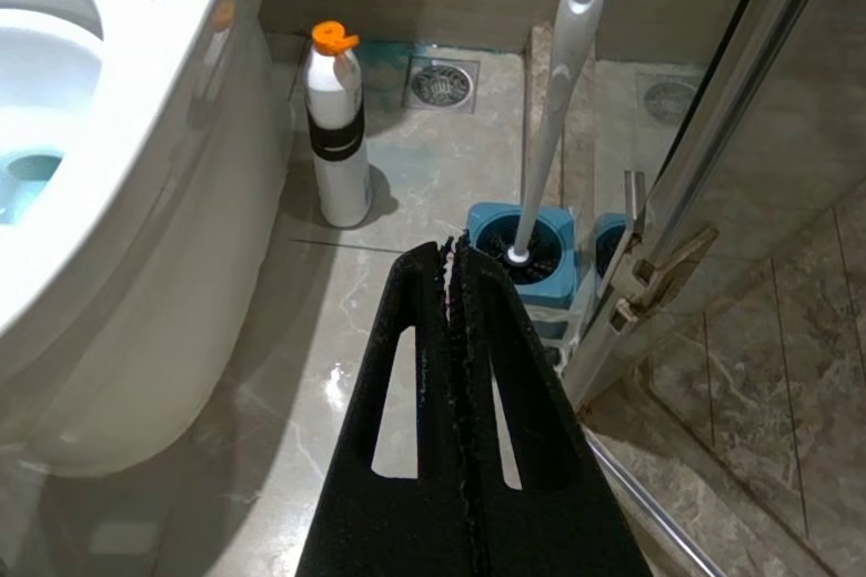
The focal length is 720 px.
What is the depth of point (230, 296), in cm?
77.9
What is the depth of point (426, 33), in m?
1.02
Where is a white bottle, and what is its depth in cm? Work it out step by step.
Position in the image: (333, 70)
Edge pixels: (309, 126), (363, 122)
Span in the image = √((363 - 309)² + (126 - 122)²) = 54 px
Actual span ≈ 5.6 cm
Distance = focal length · actual span / span in the image = 720 · 5.6 / 54 = 74.7 cm
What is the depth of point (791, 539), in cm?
68.0
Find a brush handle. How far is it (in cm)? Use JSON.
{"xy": [580, 3], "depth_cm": 43.6}
